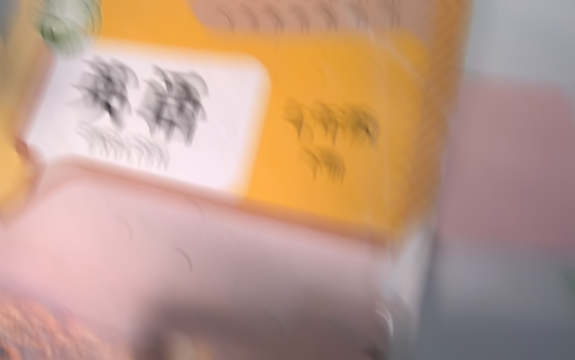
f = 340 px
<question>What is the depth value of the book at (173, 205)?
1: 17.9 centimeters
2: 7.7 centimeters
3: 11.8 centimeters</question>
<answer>3</answer>
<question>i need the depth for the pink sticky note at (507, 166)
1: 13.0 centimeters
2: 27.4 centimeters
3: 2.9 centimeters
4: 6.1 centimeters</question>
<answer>1</answer>
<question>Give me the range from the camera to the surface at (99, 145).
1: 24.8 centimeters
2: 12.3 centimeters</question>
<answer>2</answer>
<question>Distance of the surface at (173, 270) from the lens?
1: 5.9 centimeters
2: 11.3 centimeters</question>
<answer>2</answer>
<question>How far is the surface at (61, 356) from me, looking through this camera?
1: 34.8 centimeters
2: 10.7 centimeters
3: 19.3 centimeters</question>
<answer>2</answer>
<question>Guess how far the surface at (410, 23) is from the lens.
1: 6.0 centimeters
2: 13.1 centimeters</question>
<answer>2</answer>
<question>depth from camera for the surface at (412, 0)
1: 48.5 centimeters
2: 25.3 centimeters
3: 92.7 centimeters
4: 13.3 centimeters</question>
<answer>4</answer>
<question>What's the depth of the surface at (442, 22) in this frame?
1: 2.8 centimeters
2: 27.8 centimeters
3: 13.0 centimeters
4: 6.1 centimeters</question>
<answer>3</answer>
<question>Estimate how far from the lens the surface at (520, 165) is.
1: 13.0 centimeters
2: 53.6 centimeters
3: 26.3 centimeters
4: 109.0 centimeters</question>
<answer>1</answer>
